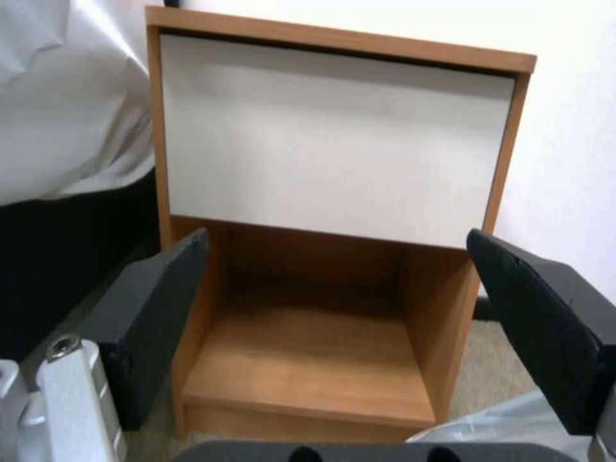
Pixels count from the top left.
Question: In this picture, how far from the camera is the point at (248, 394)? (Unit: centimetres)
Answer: About 46.0 centimetres.

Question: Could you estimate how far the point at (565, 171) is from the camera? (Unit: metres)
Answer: About 0.665 metres.

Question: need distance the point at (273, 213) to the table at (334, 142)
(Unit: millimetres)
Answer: About 92 millimetres.

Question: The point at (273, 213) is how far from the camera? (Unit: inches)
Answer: About 14.2 inches.

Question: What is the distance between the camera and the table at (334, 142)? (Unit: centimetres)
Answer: About 33.4 centimetres.

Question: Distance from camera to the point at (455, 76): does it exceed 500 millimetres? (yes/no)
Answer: No.

